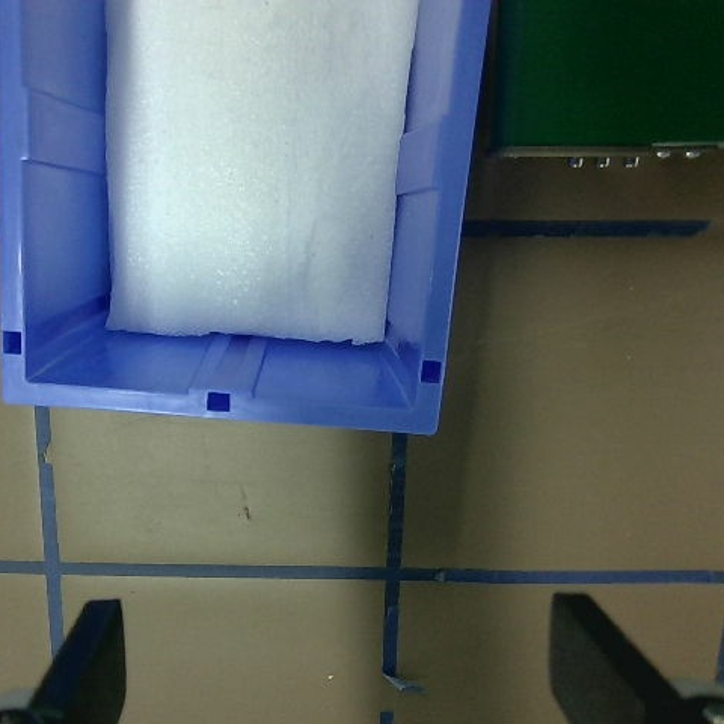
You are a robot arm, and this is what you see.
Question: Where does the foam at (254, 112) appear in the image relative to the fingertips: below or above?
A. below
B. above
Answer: B.

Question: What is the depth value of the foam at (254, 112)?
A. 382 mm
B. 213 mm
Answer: A.

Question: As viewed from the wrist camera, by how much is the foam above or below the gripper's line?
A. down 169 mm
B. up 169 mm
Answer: B.

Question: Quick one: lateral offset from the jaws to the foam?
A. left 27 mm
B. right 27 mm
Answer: A.

